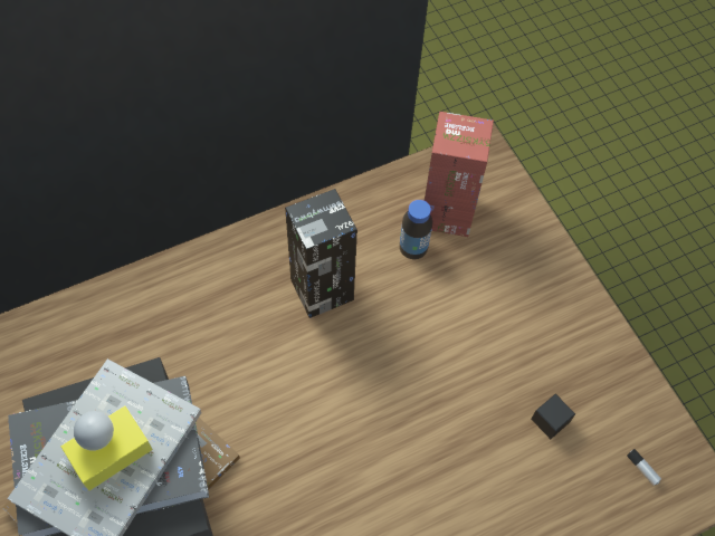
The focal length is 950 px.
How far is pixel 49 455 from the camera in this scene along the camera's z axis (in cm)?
108.4

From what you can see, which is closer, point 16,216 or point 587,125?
point 16,216

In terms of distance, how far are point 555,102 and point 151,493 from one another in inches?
74.20

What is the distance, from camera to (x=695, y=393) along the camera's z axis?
88.10 inches

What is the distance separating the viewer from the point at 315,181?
1881mm

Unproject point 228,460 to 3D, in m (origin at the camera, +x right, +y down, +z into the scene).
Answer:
(-0.164, 0.245, 1.207)

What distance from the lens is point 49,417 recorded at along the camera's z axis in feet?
3.677

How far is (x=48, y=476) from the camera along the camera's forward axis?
42.23 inches

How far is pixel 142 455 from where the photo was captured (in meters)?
1.082

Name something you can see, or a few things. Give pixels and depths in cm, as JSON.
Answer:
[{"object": "cube", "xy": [553, 415], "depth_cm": 122.3}, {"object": "ball", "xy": [93, 430], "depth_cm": 102.2}, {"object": "battery", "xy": [644, 467], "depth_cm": 121.8}, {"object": "box", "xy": [322, 252], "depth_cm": 117.2}]

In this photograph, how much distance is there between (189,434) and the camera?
43.89 inches

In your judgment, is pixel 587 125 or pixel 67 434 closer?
pixel 67 434

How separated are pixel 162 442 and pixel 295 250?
29.5 cm

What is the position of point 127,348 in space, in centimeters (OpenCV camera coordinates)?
(-31.3, 11.0, 129.2)

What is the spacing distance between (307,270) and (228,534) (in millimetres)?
342

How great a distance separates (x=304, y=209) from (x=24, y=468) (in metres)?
0.446

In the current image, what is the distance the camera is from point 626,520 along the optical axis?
1.199 meters

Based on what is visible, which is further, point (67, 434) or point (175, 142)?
point (175, 142)
